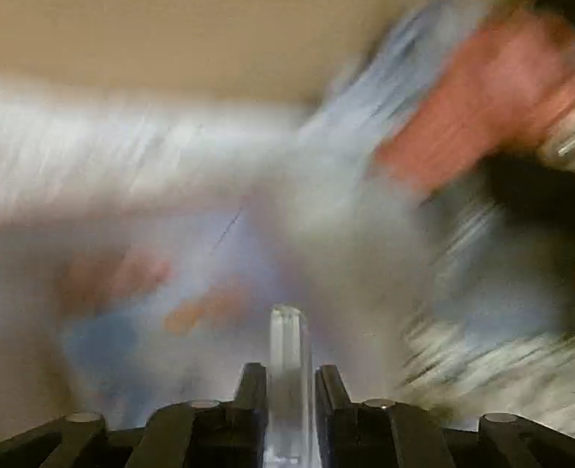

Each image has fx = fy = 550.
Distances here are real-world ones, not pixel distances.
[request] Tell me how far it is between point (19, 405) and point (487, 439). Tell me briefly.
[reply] Estimated: 21.1 centimeters.
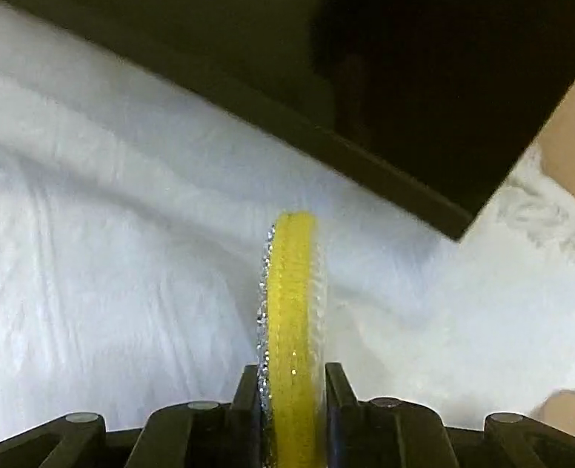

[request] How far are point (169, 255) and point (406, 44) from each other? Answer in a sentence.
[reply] My estimate is 14.4 centimeters.
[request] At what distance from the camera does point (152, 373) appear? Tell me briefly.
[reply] 19.8 centimeters or so.
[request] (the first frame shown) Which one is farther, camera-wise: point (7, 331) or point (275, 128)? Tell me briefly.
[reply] Farther: point (275, 128)
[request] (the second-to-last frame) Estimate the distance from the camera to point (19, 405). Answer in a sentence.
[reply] It's about 22.1 centimeters away.
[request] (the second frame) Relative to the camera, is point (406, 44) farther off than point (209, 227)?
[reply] no
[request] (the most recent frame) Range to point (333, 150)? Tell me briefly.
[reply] 28.0 centimeters from the camera.
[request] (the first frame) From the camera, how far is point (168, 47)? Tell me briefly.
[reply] Depth: 29.0 centimeters.
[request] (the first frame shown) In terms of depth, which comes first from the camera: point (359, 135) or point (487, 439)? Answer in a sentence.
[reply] Pretty sure it's point (487, 439).
